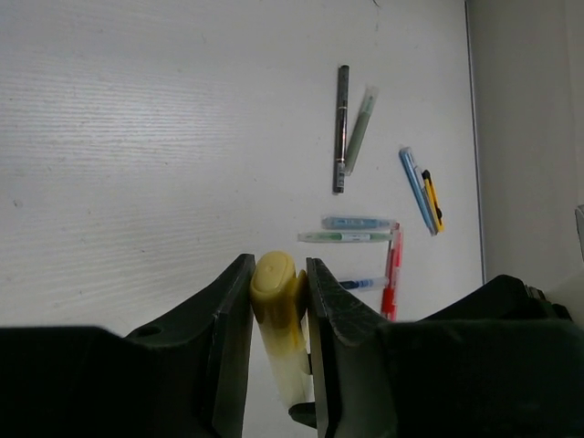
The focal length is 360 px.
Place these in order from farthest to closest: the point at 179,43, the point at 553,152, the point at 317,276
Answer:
the point at 553,152, the point at 179,43, the point at 317,276

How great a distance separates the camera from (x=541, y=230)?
62.6 centimetres

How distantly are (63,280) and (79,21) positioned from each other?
0.558 feet

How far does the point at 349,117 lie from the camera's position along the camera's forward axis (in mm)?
407

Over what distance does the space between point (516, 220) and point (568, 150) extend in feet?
0.467

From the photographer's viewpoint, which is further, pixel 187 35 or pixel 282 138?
pixel 282 138

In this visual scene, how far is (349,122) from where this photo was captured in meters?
0.407

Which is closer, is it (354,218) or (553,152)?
(354,218)

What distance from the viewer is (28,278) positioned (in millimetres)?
215

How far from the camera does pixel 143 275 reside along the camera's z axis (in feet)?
0.850

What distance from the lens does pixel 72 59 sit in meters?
0.230

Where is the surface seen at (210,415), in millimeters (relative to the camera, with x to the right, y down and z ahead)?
(-18, 41, 76)

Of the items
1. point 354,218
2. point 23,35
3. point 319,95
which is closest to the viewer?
point 23,35

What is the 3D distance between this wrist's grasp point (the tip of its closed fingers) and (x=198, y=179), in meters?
0.164

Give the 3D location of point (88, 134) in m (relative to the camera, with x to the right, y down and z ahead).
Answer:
(-0.137, -0.060, 0.236)

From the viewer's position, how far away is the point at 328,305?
0.091m

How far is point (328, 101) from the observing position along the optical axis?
384 millimetres

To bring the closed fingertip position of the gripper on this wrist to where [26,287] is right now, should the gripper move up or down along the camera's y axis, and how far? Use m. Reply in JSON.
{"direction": "down", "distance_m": 0.023}

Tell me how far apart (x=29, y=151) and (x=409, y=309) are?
1.463 ft

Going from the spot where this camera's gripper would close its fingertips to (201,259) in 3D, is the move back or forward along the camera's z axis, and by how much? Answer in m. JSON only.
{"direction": "forward", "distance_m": 0.139}

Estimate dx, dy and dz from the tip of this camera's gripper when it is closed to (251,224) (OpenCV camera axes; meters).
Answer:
(-0.033, -0.016, 0.170)

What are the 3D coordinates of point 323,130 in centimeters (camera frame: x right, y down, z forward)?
(3.1, -9.9, 37.9)

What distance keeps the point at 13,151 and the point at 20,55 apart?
5.9 cm

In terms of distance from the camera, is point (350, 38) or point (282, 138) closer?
point (282, 138)

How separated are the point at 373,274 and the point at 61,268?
12.75 inches

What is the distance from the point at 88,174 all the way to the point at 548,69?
0.698 meters

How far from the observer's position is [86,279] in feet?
0.772
